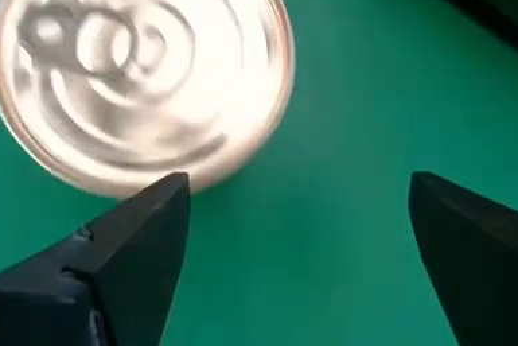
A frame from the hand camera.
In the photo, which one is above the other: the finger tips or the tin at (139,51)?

The tin at (139,51)

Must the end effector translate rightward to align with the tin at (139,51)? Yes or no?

No

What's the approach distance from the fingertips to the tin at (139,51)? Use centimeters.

3.7

